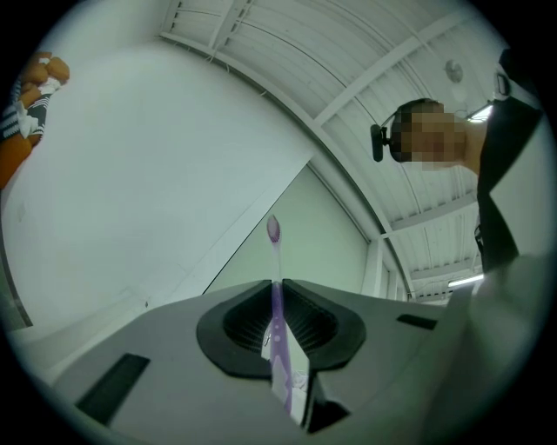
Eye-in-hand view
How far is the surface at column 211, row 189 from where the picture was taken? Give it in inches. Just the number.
23.9

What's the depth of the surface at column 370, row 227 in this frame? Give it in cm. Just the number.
158.5

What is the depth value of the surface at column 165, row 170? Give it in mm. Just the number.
506

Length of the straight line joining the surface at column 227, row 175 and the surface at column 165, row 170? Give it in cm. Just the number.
32.1

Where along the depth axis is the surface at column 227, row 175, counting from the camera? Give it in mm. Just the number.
680

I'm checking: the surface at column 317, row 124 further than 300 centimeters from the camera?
nope

